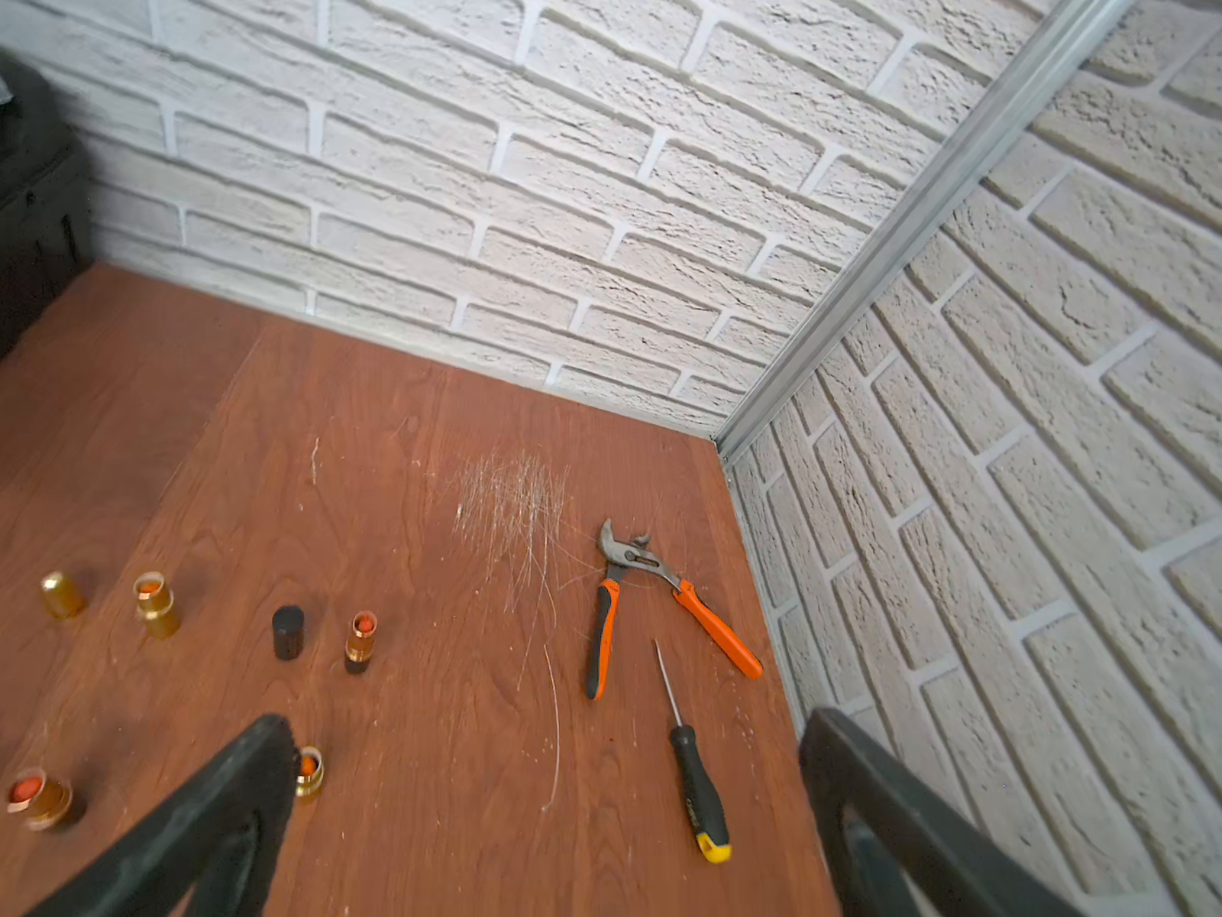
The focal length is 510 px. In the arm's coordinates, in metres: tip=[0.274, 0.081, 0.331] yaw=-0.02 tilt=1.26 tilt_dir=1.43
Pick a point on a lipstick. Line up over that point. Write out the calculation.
Lipstick: at (361, 641)
Where the gripper would land: (372, 916)
Gap right in the picture ≈ -0.048 m
Gap up in the picture ≈ 0.133 m
Picture right, in the arm's axes = (cos(yaw), sin(yaw)) = (cos(-0.02), sin(-0.02)) = (1.000, -0.020)
Picture up, in the arm's axes = (-sin(yaw), cos(yaw)) = (0.020, 1.000)
Move = gap right · picture right + gap up · picture up = -0.048 · (1.000, -0.020) + 0.133 · (0.020, 1.000) = (-0.045, 0.134) m
Goal = tip + move = (0.274, 0.081) + (-0.045, 0.134) = (0.229, 0.215) m
Distance to move = √((-0.045)² + 0.134²) = 0.141 m
Lined up already (within 0.02 m)? 0.141 ≥ 0.02, so no
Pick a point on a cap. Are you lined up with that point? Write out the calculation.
Cap: at (286, 630)
Where the gripper would land: (372, 916)
Gap right in the picture ≈ -0.097 m
Gap up in the picture ≈ 0.134 m
Picture right, in the arm's axes = (cos(yaw), sin(yaw)) = (cos(-0.02), sin(-0.02)) = (1.000, -0.020)
Picture up, in the arm's axes = (-sin(yaw), cos(yaw)) = (0.020, 1.000)
Move = gap right · picture right + gap up · picture up = -0.097 · (1.000, -0.020) + 0.134 · (0.020, 1.000) = (-0.094, 0.136) m
Goal = tip + move = (0.274, 0.081) + (-0.094, 0.136) = (0.180, 0.217) m
Distance to move = √((-0.094)² + 0.136²) = 0.165 m
Lined up (within 0.02 m)? 0.165 ≥ 0.02, so no
